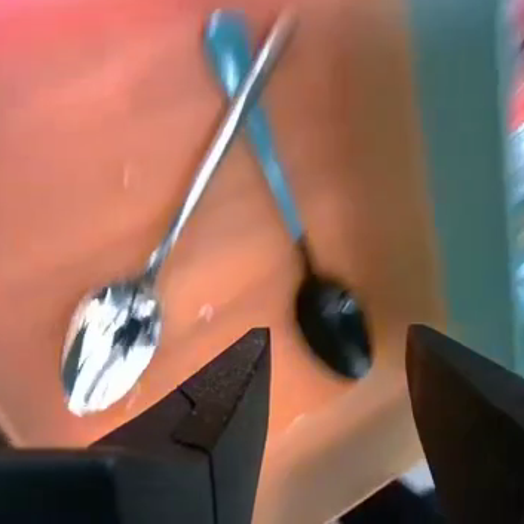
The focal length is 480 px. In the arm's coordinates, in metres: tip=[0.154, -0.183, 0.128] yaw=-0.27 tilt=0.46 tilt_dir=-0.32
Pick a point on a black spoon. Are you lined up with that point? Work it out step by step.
Black spoon: at (330, 316)
Going straight down, the gripper lands at: (181, 202)
Offset right in the image ≈ 0.076 m
Offset up in the image ≈ -0.072 m
Image right, in the arm's axes = (cos(yaw), sin(yaw)) = (cos(-0.27), sin(-0.27)) = (0.964, -0.267)
Image up, in the arm's axes = (-sin(yaw), cos(yaw)) = (0.267, 0.964)
Move = offset right × image right + offset up × image up = 0.076 × (0.964, -0.267) + (-0.072) × (0.267, 0.964) = (0.054, -0.090) m
Goal = tip + move = (0.154, -0.183) + (0.054, -0.090) = (0.208, -0.273) m
Length of the move = √(0.054² + (-0.090)²) = 0.105 m
Lined up (within 0.02 m)? 0.105 ≥ 0.02, so no
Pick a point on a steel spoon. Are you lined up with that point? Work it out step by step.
Steel spoon: at (112, 337)
Going straight down, the gripper lands at: (181, 202)
Offset right in the image ≈ -0.042 m
Offset up in the image ≈ -0.054 m
Image right, in the arm's axes = (cos(yaw), sin(yaw)) = (cos(-0.27), sin(-0.27)) = (0.964, -0.267)
Image up, in the arm's axes = (-sin(yaw), cos(yaw)) = (0.267, 0.964)
Move = offset right × image right + offset up × image up = -0.042 × (0.964, -0.267) + (-0.054) × (0.267, 0.964) = (-0.055, -0.041) m
Goal = tip + move = (0.154, -0.183) + (-0.055, -0.041) = (0.099, -0.224) m
Length of the move = √((-0.055)² + (-0.041)²) = 0.069 m
Lined up (within 0.02 m)? 0.069 ≥ 0.02, so no
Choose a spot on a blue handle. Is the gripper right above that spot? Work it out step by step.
Blue handle: at (227, 34)
Going straight down, the gripper lands at: (181, 202)
Offset right in the image ≈ 0.028 m
Offset up in the image ≈ 0.075 m
Image right, in the arm's axes = (cos(yaw), sin(yaw)) = (cos(-0.27), sin(-0.27)) = (0.964, -0.267)
Image up, in the arm's axes = (-sin(yaw), cos(yaw)) = (0.267, 0.964)
Move = offset right × image right + offset up × image up = 0.028 × (0.964, -0.267) + 0.075 × (0.267, 0.964) = (0.047, 0.065) m
Goal = tip + move = (0.154, -0.183) + (0.047, 0.065) = (0.201, -0.118) m
Length of the move = √(0.047² + 0.065²) = 0.080 m
Lined up (within 0.02 m)? 0.080 ≥ 0.02, so no
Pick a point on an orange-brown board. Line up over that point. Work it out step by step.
Orange-brown board: at (20, 106)
Going straight down, the gripper lands at: (181, 202)
Offset right in the image ≈ -0.062 m
Offset up in the image ≈ 0.047 m
Image right, in the arm's axes = (cos(yaw), sin(yaw)) = (cos(-0.27), sin(-0.27)) = (0.964, -0.267)
Image up, in the arm's axes = (-sin(yaw), cos(yaw)) = (0.267, 0.964)
Move = offset right × image right + offset up × image up = -0.062 × (0.964, -0.267) + 0.047 × (0.267, 0.964) = (-0.047, 0.062) m
Goal = tip + move = (0.154, -0.183) + (-0.047, 0.062) = (0.107, -0.121) m
Length of the move = √((-0.047)² + 0.062²) = 0.078 m
Lined up before the move (within 0.02 m)? 0.078 ≥ 0.02, so no
